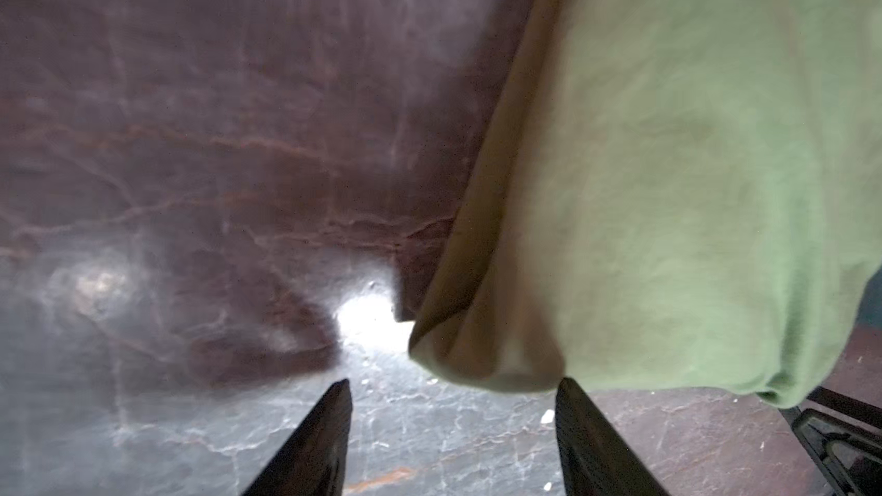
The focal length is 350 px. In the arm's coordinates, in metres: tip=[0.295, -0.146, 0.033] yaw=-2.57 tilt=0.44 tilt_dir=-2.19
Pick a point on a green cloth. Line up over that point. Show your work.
Green cloth: at (725, 116)
Going straight down, the gripper lands at: (442, 385)
Offset right in the image ~ 0.081 m
Offset up in the image ~ 0.068 m
Image right, in the arm's axes = (cos(yaw), sin(yaw)) = (cos(-2.57), sin(-2.57)) = (-0.841, -0.541)
Image up, in the arm's axes = (-sin(yaw), cos(yaw)) = (0.541, -0.841)
Move = offset right * image right + offset up * image up = 0.081 * (-0.841, -0.541) + 0.068 * (0.541, -0.841) = (-0.031, -0.101) m
Target = tip + move = (0.295, -0.146) + (-0.031, -0.101) = (0.264, -0.247) m
Length of the move = sqrt((-0.031)**2 + (-0.101)**2) = 0.106 m
Already lined up (within 0.02 m)? 0.106 >= 0.02, so no
